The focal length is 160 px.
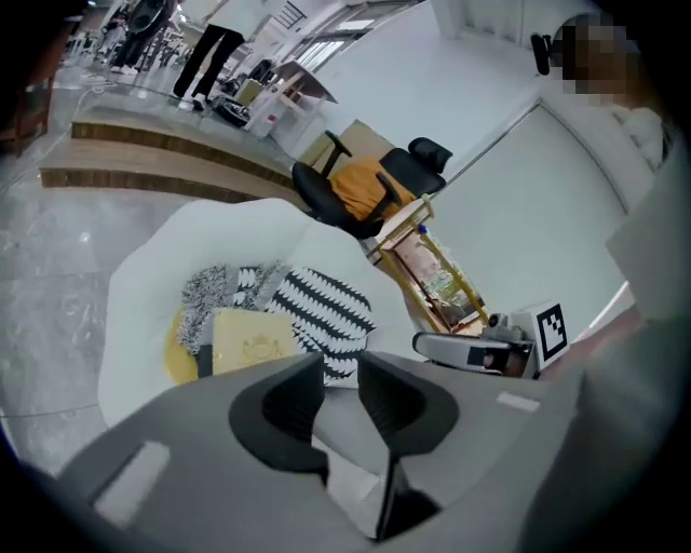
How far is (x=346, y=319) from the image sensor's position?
466 mm

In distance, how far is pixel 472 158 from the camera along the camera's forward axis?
926 millimetres

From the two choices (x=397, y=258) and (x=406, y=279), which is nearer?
(x=406, y=279)

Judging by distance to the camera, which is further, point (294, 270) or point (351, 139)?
point (351, 139)

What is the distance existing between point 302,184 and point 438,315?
1109 mm

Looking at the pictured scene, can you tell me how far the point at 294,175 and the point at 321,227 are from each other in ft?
1.610

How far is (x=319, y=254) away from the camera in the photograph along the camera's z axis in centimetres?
52.4

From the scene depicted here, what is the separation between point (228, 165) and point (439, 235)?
68.62 inches

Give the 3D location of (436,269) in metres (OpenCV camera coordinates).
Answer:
(0.712, -0.024, 1.096)

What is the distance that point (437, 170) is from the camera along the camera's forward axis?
872mm

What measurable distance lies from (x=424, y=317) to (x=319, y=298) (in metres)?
0.580

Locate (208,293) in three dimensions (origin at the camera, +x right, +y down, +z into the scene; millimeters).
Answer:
(-300, 47, 311)

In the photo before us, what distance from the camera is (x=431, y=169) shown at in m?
0.902

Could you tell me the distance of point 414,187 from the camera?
90.8 centimetres

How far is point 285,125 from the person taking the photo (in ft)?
4.930

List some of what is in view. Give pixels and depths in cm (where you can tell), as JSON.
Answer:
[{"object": "black office chair", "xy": [408, 171], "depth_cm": 95.1}, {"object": "book", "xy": [251, 341]}]

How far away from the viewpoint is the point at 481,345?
12.0cm

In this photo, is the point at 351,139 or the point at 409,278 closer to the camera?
the point at 409,278
